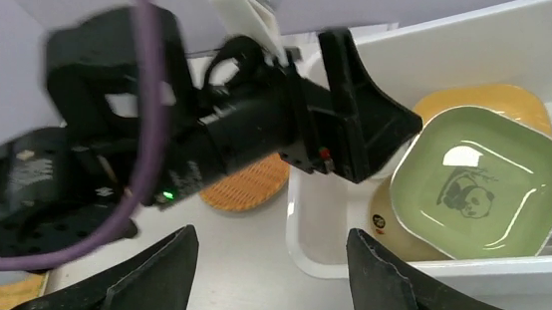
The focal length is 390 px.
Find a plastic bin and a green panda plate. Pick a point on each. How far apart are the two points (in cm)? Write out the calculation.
Plastic bin: pixel (541, 43), depth ≈ 40.6 cm
Green panda plate: pixel (481, 185), depth ≈ 38.7 cm
Offset across the image ≈ 16.7 cm
Depth offset = 40.6 - 38.7 = 1.9 cm
Distance = √(offset across the image² + depth offset²) = √(16.7² + 1.9²) = 16.8 cm
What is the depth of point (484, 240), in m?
0.365
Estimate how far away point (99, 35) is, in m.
0.188
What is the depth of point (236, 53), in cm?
25.3
